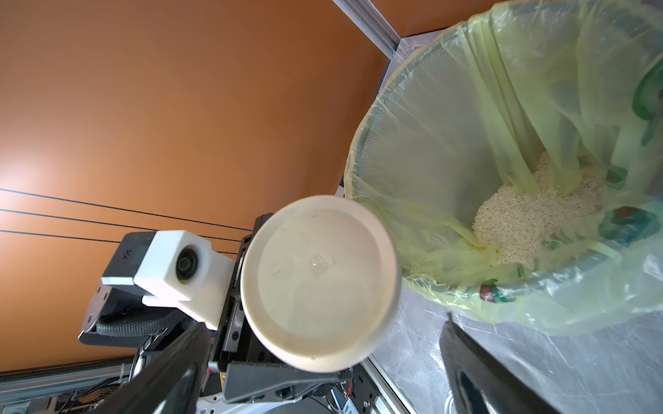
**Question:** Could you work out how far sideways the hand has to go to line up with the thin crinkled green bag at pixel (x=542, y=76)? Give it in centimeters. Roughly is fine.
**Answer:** 19 cm to the right

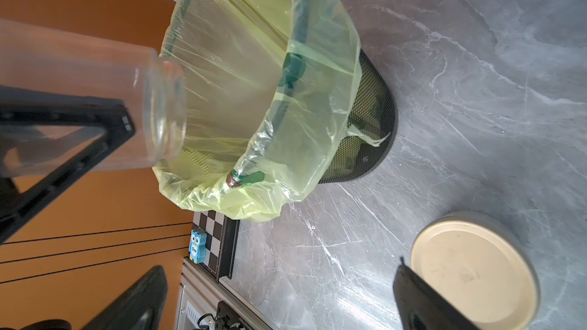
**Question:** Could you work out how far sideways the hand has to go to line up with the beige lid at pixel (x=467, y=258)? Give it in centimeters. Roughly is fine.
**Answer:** 15 cm to the right

